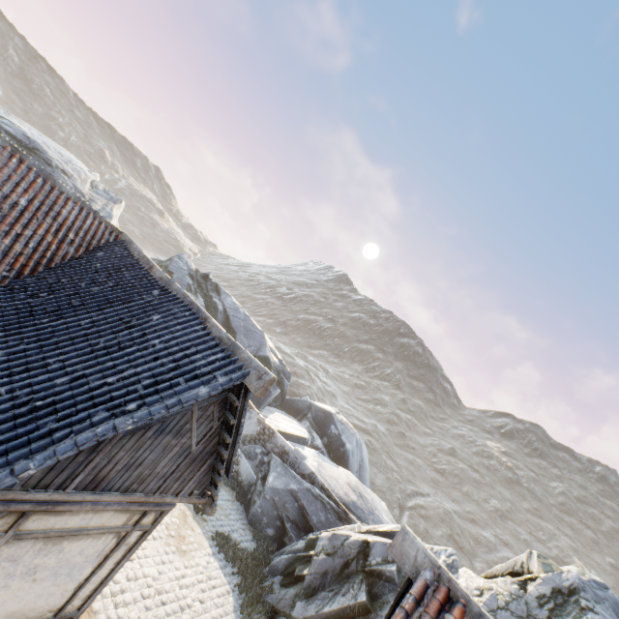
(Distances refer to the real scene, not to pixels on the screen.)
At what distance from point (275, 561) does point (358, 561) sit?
3.20m

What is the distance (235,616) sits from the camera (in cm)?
888

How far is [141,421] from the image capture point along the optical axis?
13.4ft

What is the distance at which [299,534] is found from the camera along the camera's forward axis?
13461 millimetres

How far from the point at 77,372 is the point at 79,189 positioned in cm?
2233

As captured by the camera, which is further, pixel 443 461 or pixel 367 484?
pixel 443 461

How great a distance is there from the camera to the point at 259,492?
47.7 ft

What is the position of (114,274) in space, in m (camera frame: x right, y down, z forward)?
(-4.66, -0.84, 7.40)

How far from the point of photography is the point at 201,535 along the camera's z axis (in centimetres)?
1068

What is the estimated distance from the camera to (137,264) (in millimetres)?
8023

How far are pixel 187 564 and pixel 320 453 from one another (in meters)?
14.0

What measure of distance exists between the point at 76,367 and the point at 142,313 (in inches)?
64.4

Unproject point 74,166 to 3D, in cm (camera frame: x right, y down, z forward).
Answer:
(-1686, -1026, 2225)

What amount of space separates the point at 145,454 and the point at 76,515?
1.15 m

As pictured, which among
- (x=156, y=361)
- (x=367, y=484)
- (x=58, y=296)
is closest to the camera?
(x=156, y=361)

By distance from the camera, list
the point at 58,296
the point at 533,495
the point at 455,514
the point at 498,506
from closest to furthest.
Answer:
the point at 58,296 → the point at 455,514 → the point at 498,506 → the point at 533,495

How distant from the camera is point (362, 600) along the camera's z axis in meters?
8.93

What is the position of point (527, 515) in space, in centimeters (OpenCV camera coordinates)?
(4006, 3775, 5684)

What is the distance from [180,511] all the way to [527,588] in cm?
1081

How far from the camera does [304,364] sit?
58781 mm

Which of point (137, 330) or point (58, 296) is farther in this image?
point (58, 296)

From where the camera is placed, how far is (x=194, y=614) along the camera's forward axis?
26.2 ft

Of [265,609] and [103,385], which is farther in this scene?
[265,609]
